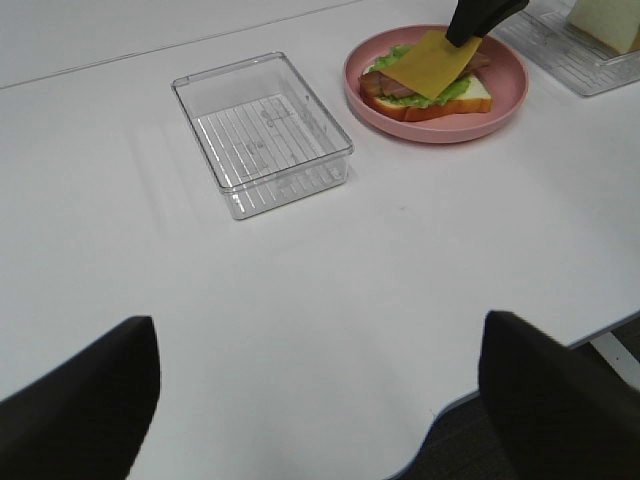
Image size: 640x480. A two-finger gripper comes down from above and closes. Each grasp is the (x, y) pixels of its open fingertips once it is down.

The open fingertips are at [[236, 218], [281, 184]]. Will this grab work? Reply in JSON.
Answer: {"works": false, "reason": "slips"}

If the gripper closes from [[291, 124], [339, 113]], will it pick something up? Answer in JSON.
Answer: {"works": true}

